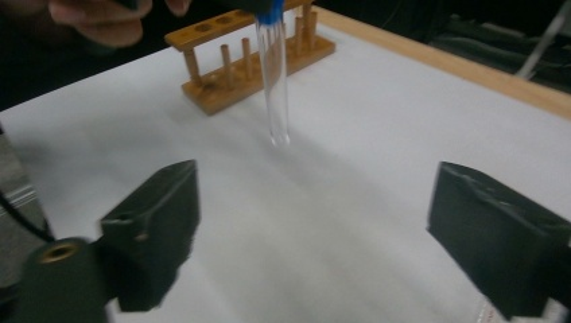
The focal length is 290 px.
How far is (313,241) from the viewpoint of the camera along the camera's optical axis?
0.254m

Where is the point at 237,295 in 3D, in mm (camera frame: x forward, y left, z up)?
(225, 36, -104)

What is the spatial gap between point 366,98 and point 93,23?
0.311 meters

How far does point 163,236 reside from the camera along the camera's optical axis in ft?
0.230

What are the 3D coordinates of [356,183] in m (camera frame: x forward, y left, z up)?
(0.295, -0.072, -0.023)

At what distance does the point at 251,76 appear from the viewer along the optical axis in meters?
0.397

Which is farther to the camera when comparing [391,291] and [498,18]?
[498,18]

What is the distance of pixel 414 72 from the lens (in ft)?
1.412

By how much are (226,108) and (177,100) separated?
74mm

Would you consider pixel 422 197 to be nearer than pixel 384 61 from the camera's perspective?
Yes

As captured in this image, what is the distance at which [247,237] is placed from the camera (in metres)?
0.258

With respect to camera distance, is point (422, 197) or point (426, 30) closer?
point (422, 197)

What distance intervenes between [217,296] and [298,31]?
358mm

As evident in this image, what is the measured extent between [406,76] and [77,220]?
439 millimetres

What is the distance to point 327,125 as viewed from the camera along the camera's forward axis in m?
0.355

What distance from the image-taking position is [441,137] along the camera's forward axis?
336 millimetres

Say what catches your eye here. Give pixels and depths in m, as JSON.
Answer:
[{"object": "wooden rack", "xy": [249, 61], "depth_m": 0.383}]

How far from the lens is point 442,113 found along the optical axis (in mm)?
365
